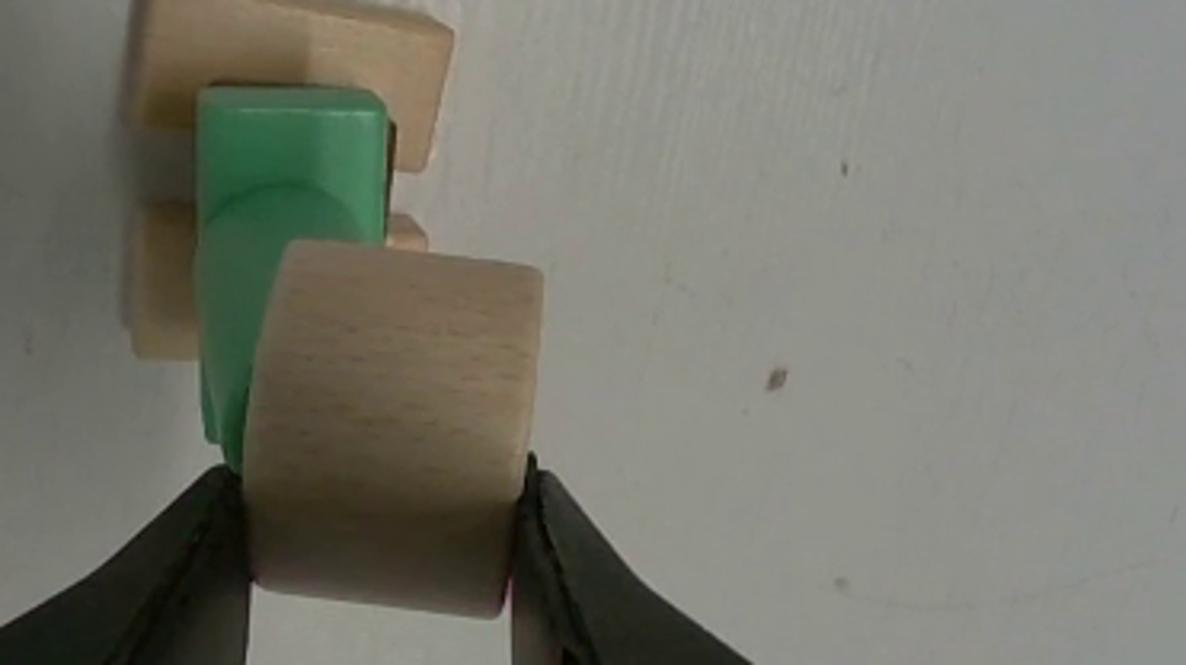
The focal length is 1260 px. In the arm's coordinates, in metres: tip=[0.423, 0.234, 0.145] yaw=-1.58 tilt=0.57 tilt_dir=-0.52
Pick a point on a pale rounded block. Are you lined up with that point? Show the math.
Pale rounded block: at (388, 430)
Going straight down, the gripper lands at: (382, 494)
Offset right in the image: about -0.002 m
Offset up in the image: about 0.014 m
Image right, in the arm's axes = (cos(yaw), sin(yaw)) = (cos(-1.58), sin(-1.58)) = (-0.009, -1.000)
Image up, in the arm's axes = (-sin(yaw), cos(yaw)) = (1.000, -0.009)
Move = offset right * image right + offset up * image up = -0.002 * (-0.009, -1.000) + 0.014 * (1.000, -0.009) = (0.014, 0.002) m
Target = tip + move = (0.423, 0.234) + (0.014, 0.002) = (0.437, 0.236) m
Length of the move = sqrt(0.014^2 + 0.002^2) = 0.014 m
Lined up (within 0.02 m)? 0.014 < 0.02, so yes
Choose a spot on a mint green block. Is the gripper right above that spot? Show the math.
Mint green block: at (295, 158)
Going straight down, the gripper lands at: (382, 494)
Offset right in the image: about 0.005 m (measured parallel to the ground, though from here the point appears left of the landing spot)
Offset up in the image: about 0.024 m
Image right, in the arm's axes = (cos(yaw), sin(yaw)) = (cos(-1.58), sin(-1.58)) = (-0.009, -1.000)
Image up, in the arm's axes = (-sin(yaw), cos(yaw)) = (1.000, -0.009)
Move = offset right * image right + offset up * image up = 0.005 * (-0.009, -1.000) + 0.024 * (1.000, -0.009) = (0.024, -0.005) m
Target = tip + move = (0.423, 0.234) + (0.024, -0.005) = (0.447, 0.229) m
Length of the move = sqrt(0.024^2 + (-0.005)^2) = 0.025 m
Lined up (within 0.02 m)? 0.025 >= 0.02, so no
